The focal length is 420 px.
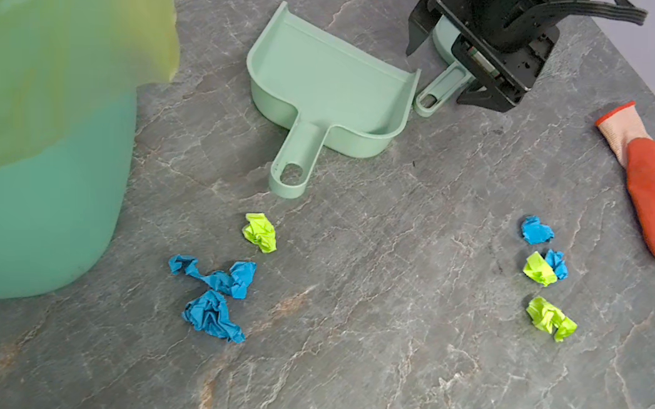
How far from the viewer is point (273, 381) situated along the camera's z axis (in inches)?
10.73

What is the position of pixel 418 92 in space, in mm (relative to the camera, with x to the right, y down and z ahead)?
(91, -101, 418)

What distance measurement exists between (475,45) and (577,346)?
24.1 centimetres

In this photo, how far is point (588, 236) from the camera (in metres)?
0.385

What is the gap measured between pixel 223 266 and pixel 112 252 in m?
0.072

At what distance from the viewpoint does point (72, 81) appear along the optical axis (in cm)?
15.6

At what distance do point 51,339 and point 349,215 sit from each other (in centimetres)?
21.1

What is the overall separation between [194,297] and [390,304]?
14.0 cm

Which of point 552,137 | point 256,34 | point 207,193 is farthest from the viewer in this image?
point 552,137

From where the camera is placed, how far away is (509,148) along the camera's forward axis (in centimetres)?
41.4

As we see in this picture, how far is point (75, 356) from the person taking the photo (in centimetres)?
25.8

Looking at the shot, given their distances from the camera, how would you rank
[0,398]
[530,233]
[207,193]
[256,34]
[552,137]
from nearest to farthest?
[0,398], [207,193], [530,233], [256,34], [552,137]

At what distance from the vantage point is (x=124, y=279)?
28.4 centimetres

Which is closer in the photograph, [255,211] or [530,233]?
[255,211]

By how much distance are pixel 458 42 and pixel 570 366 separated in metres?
0.258

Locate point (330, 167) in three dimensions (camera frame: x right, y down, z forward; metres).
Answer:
(0.004, -0.028, 0.358)

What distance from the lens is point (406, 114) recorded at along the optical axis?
39.0cm

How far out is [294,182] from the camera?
13.04 inches

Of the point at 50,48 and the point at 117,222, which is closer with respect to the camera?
the point at 50,48

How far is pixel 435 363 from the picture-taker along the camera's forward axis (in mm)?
300

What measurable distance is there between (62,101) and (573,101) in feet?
1.610

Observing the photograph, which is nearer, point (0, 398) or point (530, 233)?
point (0, 398)

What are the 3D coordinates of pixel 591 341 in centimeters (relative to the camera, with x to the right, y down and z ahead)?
(22.4, 10.9, 33.5)
